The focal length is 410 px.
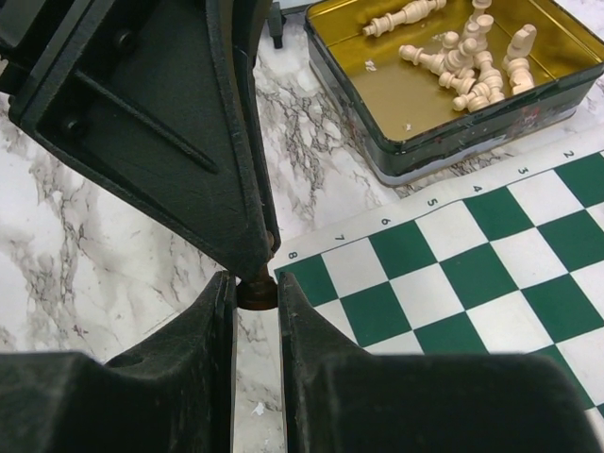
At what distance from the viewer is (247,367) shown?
27.7 centimetres

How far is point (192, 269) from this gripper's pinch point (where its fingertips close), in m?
0.182

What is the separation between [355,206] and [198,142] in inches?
8.37

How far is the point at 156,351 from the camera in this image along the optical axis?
0.075 m

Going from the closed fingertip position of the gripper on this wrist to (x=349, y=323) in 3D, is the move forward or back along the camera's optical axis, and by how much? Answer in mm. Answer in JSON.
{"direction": "forward", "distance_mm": 134}

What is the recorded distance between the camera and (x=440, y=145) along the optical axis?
29.9 centimetres

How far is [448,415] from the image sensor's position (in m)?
0.031

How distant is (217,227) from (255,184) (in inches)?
0.72

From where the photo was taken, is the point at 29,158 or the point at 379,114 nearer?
the point at 379,114

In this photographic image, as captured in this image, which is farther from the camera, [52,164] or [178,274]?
[52,164]

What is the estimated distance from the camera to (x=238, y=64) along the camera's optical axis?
5.92 inches

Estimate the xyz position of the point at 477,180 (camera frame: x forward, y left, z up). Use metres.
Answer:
(0.321, -0.132, 0.035)

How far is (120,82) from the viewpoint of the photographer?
0.402 ft

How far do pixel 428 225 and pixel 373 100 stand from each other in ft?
0.417

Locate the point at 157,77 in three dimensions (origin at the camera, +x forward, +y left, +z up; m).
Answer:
(0.122, 0.044, 0.045)

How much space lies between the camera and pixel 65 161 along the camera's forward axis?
11.6cm

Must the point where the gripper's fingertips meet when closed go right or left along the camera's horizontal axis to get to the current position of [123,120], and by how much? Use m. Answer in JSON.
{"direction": "left", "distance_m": 0.040}

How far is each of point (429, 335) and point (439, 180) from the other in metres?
0.122

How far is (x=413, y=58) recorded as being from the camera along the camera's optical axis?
1.218ft

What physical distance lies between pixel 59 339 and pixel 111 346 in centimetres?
4.6

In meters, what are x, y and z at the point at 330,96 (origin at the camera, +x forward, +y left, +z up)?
(0.376, -0.026, 0.118)

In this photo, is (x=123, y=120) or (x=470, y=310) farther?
(x=470, y=310)

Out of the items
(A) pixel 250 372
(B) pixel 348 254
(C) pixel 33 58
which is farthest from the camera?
(B) pixel 348 254

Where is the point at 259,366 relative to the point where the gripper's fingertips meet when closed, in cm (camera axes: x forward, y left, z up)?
(12.9, 1.4, -7.6)

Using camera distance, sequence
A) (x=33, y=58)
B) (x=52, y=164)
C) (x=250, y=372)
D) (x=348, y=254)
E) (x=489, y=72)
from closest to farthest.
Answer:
(x=33, y=58), (x=250, y=372), (x=348, y=254), (x=489, y=72), (x=52, y=164)

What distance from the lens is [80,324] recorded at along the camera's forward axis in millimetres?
306

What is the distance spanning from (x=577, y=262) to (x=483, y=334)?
0.269 feet
